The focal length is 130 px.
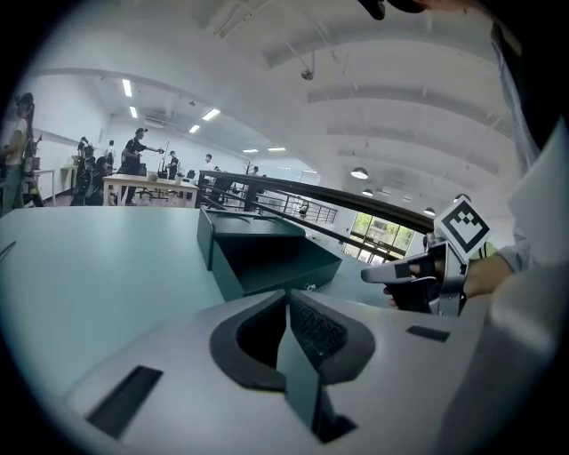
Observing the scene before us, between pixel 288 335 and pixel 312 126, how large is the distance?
14.380 ft

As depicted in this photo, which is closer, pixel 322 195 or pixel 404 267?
pixel 404 267

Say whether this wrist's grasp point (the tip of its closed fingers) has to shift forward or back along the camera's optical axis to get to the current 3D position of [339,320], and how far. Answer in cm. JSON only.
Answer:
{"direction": "back", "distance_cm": 4.9}

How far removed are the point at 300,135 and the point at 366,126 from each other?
1.891 meters

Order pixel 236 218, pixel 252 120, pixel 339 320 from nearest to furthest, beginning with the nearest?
pixel 339 320 < pixel 236 218 < pixel 252 120

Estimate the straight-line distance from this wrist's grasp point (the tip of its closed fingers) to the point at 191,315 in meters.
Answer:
0.128

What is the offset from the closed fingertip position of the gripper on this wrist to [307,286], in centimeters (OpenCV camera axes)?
(2.9, 4.4, 9.9)

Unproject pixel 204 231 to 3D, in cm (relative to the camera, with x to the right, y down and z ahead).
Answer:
(-14.9, 0.8, 23.0)

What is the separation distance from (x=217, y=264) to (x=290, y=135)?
3.615 metres

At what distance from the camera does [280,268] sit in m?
0.296

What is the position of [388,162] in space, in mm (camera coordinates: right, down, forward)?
(3602, -2273, 3736)

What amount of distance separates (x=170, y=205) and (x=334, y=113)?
16.803ft

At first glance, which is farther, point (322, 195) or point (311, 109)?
point (311, 109)

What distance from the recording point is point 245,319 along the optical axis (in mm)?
64

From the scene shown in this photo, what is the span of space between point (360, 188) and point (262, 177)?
588.2 cm

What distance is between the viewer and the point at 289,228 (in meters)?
0.372

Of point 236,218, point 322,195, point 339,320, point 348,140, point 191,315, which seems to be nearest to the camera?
point 339,320

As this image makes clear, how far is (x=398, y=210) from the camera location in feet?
1.555

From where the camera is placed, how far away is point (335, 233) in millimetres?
705

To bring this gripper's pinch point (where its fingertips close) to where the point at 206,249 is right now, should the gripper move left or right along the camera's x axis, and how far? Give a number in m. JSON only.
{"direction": "left", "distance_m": 0.143}

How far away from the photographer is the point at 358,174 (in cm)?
334.7

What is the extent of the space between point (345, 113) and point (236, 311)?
4375mm

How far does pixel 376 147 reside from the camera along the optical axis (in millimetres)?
3459

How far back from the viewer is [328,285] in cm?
26.8

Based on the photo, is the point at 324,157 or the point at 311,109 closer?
the point at 311,109

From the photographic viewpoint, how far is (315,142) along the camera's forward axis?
361.6cm

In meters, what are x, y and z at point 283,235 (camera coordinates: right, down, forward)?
(-0.003, 0.018, 0.306)
